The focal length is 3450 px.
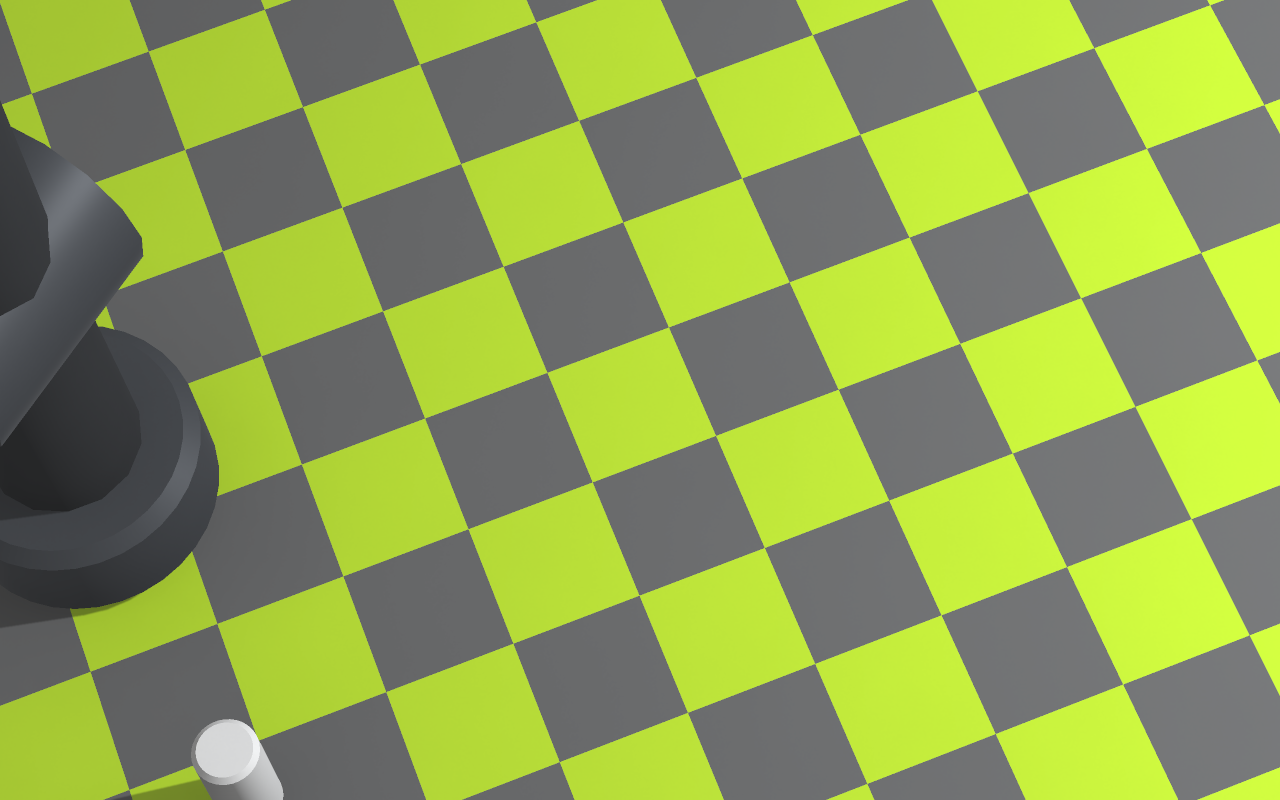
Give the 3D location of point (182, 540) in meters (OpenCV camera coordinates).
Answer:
(-0.125, 0.038, 0.943)

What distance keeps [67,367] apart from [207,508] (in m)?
0.095

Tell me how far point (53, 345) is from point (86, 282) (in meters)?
0.017

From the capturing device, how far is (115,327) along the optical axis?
38.94 inches

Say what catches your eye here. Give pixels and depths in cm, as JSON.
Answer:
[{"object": "cylinder", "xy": [234, 763], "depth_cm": 88.7}]

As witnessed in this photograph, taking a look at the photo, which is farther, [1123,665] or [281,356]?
[281,356]

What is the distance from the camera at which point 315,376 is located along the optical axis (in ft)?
3.206

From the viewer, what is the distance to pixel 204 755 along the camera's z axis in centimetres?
88.8

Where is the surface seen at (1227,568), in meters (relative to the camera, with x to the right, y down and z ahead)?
(0.159, 0.045, 0.931)

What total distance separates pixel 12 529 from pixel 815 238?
240mm

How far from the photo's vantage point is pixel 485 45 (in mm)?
1021

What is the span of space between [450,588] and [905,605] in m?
0.125

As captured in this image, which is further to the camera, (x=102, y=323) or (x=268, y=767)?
(x=102, y=323)

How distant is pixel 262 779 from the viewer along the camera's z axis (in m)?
0.897

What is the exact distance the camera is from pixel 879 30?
3.323 feet

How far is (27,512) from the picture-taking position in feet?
3.040

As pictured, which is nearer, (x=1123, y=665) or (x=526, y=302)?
(x=1123, y=665)

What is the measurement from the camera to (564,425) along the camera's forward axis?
0.965m
